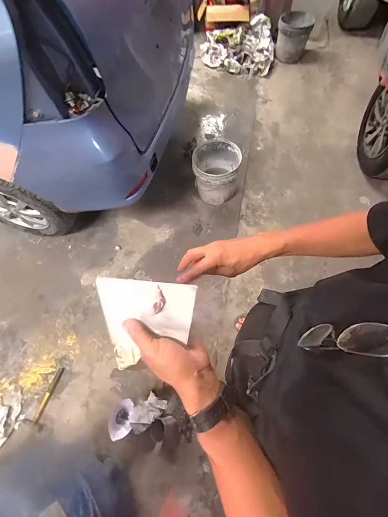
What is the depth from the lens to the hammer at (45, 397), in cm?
130.0
